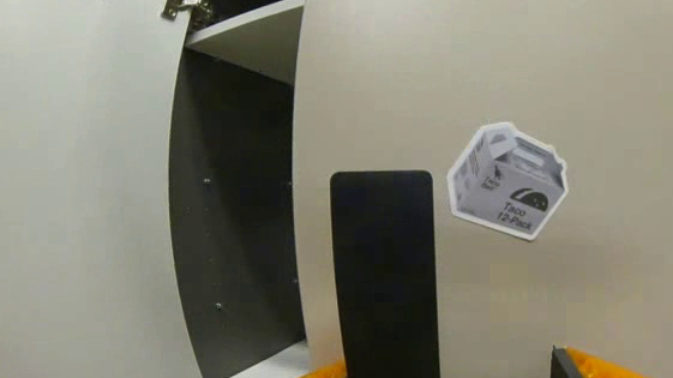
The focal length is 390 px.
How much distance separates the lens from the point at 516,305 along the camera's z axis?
14.6cm

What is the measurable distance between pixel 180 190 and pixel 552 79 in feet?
1.20

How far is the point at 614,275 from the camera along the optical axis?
131mm

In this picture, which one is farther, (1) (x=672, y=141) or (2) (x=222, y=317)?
(2) (x=222, y=317)

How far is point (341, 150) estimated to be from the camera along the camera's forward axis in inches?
6.89

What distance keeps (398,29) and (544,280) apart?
0.489 ft

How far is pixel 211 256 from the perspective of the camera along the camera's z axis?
42.3 cm

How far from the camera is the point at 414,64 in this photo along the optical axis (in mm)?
165

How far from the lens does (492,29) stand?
0.500ft

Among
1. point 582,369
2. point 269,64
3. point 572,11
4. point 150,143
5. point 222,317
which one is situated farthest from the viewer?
point 269,64

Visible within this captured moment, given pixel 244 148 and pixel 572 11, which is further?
pixel 244 148

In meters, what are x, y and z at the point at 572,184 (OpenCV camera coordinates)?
(0.099, -0.002, 0.139)

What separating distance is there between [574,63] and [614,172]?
6.0 cm

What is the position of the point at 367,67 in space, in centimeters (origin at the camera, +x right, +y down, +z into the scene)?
(1.2, -6.5, 17.3)

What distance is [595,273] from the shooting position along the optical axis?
0.439 feet

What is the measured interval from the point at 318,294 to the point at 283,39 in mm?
343

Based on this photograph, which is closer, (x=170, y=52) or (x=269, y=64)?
(x=170, y=52)

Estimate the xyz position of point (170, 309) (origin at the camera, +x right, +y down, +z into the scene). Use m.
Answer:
(-0.179, 0.133, 0.351)

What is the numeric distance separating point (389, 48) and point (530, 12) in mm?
71

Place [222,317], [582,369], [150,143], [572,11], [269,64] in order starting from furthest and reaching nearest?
1. [269,64]
2. [222,317]
3. [150,143]
4. [572,11]
5. [582,369]

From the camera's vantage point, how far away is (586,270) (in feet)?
0.45

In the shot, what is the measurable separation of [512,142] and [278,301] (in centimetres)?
45.3

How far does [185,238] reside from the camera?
0.39 m
